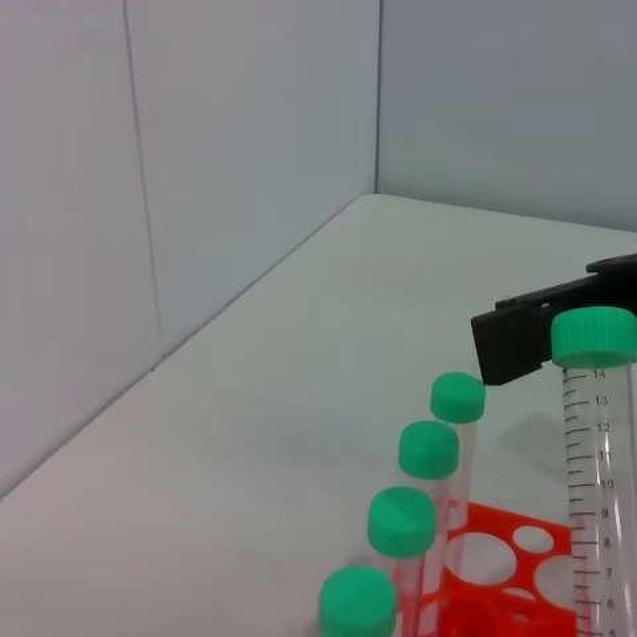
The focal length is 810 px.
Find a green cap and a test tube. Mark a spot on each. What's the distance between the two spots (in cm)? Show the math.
Green cap: at (358, 603), depth ~ 21.4 cm
Test tube: at (402, 511), depth ~ 24.5 cm
Difference across the image ~ 2.0 cm
Depth difference = 24.5 - 21.4 = 3.1 cm
Distance = sqrt(difference across the image**2 + depth difference**2) = sqrt(2.0**2 + 3.1**2) = 3.7 cm
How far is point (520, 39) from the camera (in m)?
0.728
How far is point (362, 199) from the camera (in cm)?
80.4
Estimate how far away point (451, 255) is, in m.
0.698
